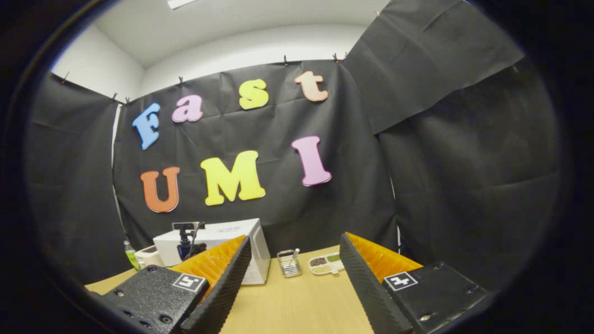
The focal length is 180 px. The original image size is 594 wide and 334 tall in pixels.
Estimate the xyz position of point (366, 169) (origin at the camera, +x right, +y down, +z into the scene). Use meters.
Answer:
(0.406, 0.019, 0.988)

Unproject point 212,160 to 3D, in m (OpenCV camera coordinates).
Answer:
(-0.502, -0.041, 0.986)

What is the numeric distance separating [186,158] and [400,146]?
4.072 ft

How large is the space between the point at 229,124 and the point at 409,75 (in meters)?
1.066

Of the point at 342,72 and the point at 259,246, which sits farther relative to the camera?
the point at 342,72

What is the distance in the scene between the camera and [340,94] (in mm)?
1086

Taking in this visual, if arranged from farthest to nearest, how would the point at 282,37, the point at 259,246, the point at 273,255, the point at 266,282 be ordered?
the point at 282,37, the point at 273,255, the point at 259,246, the point at 266,282

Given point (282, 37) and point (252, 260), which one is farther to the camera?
point (282, 37)

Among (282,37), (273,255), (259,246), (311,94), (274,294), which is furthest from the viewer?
(282,37)

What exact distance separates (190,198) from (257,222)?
0.474m

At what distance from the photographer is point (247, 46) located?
1456mm

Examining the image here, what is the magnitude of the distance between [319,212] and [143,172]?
118.3cm

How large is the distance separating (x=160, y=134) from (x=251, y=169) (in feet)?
2.394

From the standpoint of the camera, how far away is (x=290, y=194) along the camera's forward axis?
970 mm

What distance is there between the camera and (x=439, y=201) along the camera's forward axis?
0.602m

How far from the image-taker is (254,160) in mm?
1010

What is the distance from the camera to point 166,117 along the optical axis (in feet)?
3.209

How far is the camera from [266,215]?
0.943 m

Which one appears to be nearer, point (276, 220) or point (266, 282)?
point (266, 282)

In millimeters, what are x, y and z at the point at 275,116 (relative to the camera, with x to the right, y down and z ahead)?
(-132, -357, 1072)

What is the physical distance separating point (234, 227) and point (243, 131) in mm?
641

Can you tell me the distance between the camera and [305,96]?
1.097 meters

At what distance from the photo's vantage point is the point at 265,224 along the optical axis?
3.059 feet
